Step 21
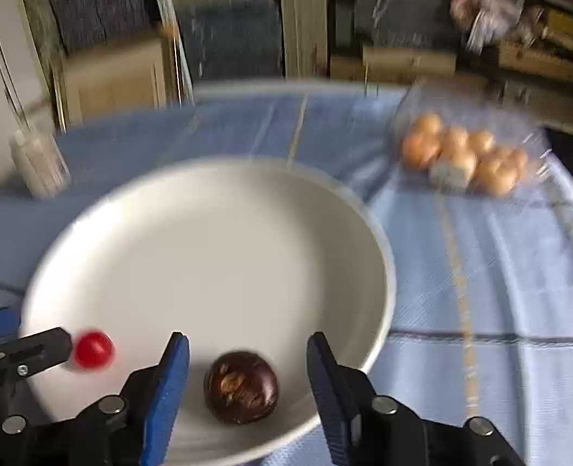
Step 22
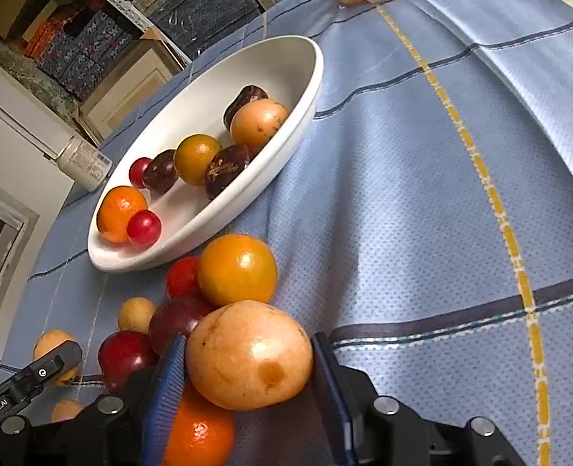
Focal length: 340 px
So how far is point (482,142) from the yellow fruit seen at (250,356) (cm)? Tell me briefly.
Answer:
Around 14.2 cm, point to point.
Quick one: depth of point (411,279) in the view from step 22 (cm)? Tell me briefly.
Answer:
Estimated at 12.7 cm.
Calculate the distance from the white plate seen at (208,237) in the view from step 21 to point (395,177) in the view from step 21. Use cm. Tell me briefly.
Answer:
Somewhere around 19.4 cm.
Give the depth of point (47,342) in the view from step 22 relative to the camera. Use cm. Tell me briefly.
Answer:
The camera is 19.3 cm from point (47,342) in the view from step 22.
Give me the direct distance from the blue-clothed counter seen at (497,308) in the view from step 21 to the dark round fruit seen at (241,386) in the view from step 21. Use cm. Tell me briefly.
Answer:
Best guess: 18.7 cm.
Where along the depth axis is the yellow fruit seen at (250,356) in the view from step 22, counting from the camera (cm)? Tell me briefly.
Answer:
Approximately 10.1 cm.
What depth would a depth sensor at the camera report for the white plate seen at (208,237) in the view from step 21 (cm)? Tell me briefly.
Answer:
Looks like 26.9 cm.
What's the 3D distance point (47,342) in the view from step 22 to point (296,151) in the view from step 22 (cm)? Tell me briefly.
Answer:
I'd say 22.6 cm.
